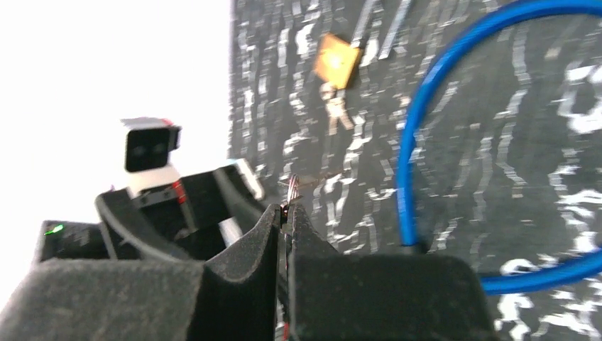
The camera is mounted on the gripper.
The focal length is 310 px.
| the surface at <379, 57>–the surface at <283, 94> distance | 18.8cm |
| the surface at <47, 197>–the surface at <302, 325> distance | 71.0cm |
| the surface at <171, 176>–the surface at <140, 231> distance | 8.2cm |
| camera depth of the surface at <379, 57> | 30.6cm |
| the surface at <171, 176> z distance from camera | 28.2cm |
